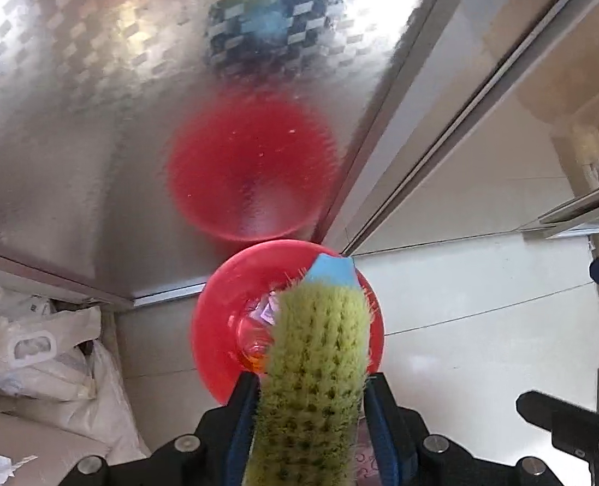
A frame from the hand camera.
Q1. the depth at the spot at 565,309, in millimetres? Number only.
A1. 616

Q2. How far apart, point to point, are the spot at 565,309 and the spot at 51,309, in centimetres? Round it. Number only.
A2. 100

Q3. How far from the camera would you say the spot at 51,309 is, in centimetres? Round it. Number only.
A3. 32

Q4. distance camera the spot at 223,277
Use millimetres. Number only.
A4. 342

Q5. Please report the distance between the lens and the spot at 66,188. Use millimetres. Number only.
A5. 157

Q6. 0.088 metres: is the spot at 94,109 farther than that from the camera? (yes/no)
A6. Yes

